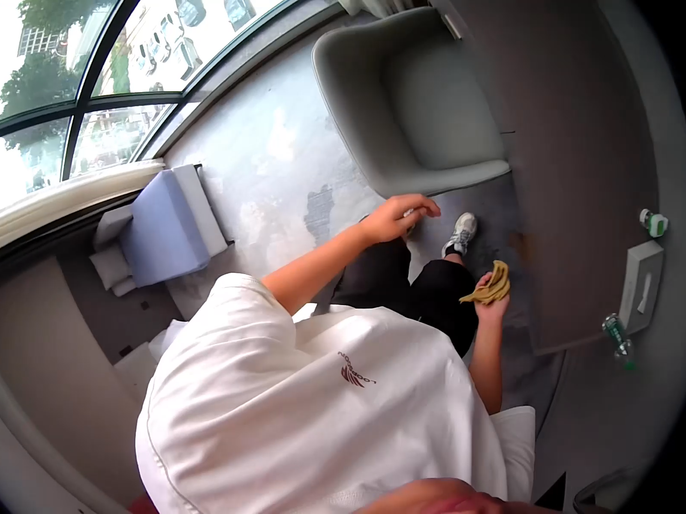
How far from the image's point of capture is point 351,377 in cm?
24.0

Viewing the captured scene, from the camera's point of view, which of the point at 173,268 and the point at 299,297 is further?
the point at 173,268

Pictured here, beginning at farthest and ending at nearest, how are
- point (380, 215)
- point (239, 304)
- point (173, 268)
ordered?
point (173, 268)
point (380, 215)
point (239, 304)

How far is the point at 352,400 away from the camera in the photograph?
0.690 feet

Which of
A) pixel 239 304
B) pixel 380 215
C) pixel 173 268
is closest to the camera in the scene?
pixel 239 304

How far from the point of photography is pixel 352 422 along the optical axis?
0.603 feet

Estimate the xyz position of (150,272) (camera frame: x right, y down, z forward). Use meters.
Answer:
(-1.675, 0.157, 1.867)

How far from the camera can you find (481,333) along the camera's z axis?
528 mm

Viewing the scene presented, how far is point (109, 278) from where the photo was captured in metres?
1.839

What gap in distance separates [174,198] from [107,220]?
0.695 m

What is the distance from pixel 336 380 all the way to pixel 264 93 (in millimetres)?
1667

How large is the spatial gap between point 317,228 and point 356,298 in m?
1.047

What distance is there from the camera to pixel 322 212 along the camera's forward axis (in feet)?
5.020

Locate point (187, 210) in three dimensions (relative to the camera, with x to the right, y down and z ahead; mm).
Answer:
(-1022, -306, 1507)

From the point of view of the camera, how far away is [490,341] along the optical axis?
50.1 centimetres

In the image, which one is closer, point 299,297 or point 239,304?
point 239,304

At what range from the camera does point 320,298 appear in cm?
57.7

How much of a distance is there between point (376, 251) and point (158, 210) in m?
1.624

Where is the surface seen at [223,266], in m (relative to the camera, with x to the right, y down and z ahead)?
(-0.991, 0.089, 2.048)

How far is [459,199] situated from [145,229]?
2.159 meters

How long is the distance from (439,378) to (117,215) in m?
2.191

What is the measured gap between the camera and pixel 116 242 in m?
1.840
